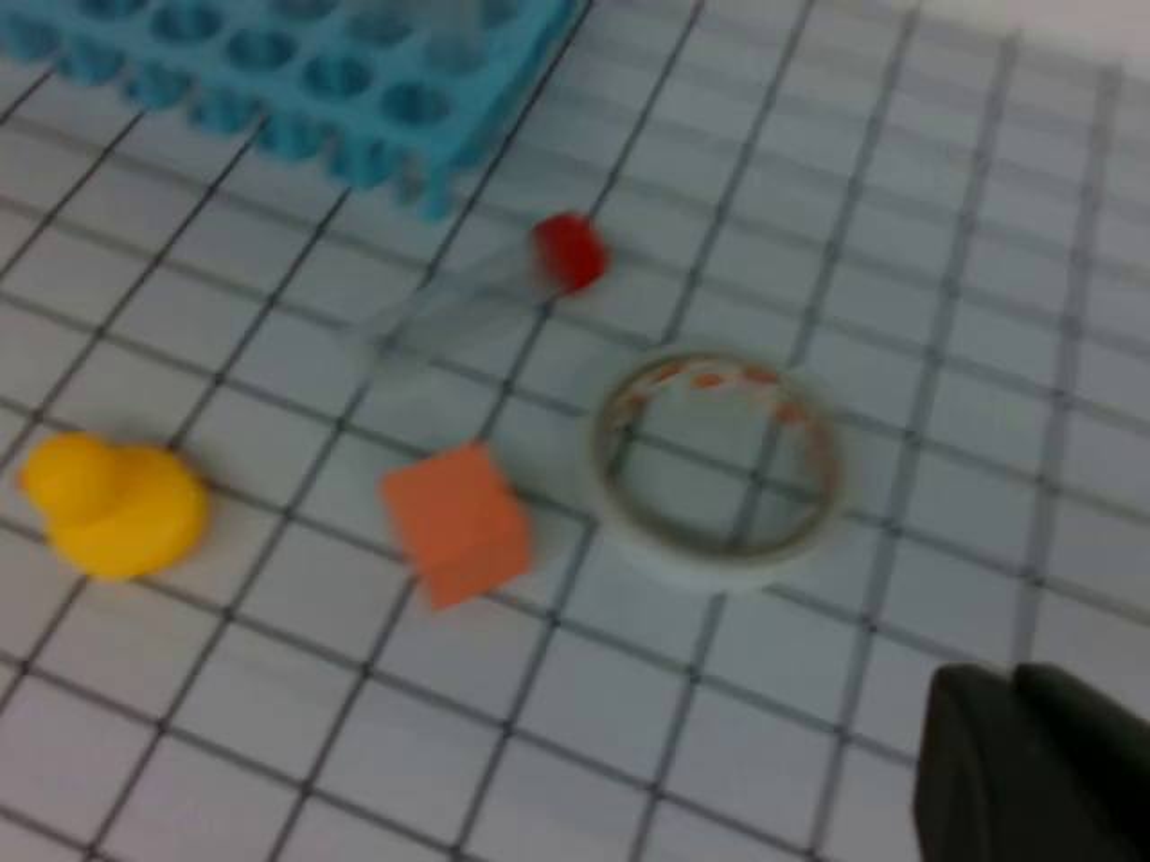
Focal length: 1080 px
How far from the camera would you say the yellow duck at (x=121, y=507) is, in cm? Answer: 34.6 centimeters.
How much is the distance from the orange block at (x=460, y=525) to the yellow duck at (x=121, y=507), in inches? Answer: 4.3 inches.
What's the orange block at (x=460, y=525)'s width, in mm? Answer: 37 millimeters.
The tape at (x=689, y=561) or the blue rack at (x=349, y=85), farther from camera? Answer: The blue rack.
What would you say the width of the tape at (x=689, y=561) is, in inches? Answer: 3.7 inches.
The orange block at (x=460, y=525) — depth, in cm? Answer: 33.7 centimeters.
